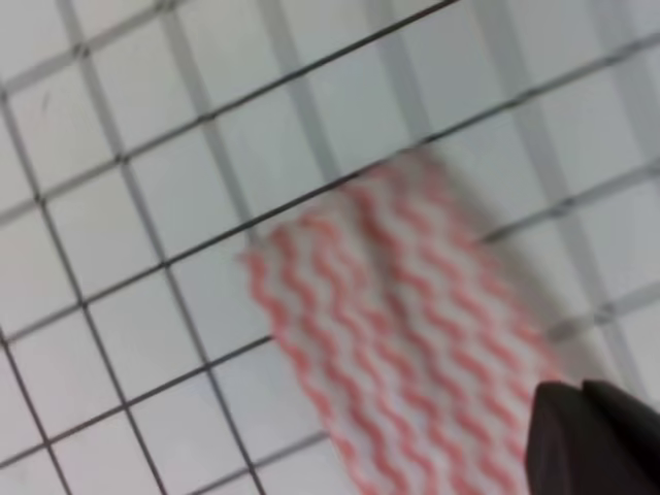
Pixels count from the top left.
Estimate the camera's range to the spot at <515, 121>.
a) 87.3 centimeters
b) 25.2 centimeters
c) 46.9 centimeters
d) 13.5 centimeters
b)
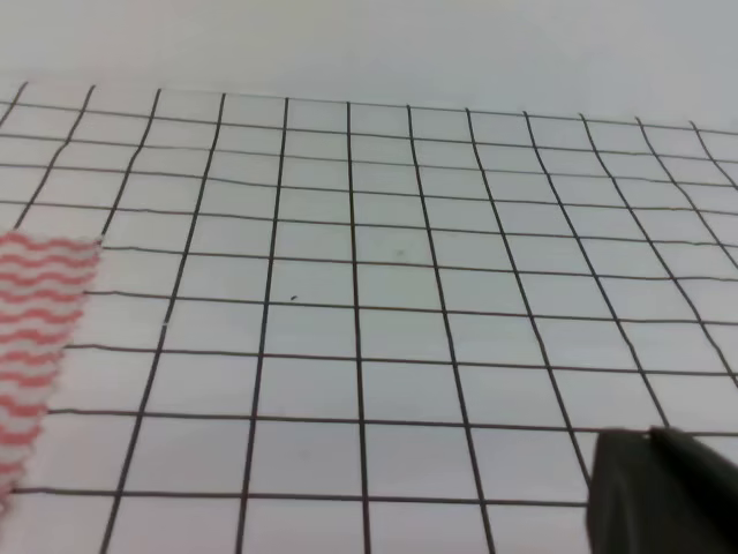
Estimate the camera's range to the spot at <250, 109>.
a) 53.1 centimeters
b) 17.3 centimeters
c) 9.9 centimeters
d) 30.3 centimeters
a)
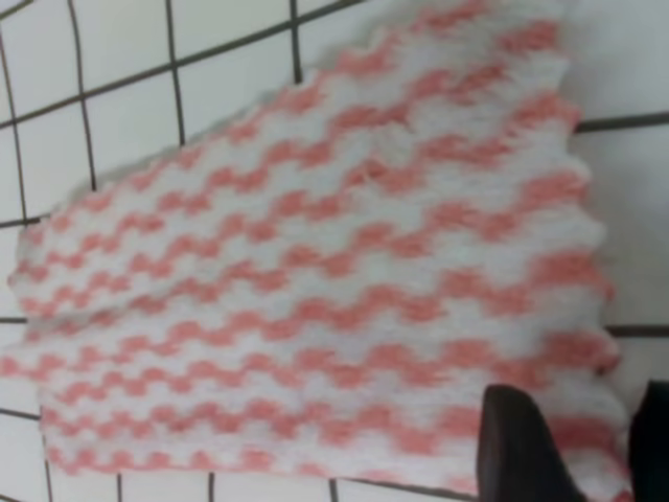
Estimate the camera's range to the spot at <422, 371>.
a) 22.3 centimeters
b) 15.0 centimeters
b)
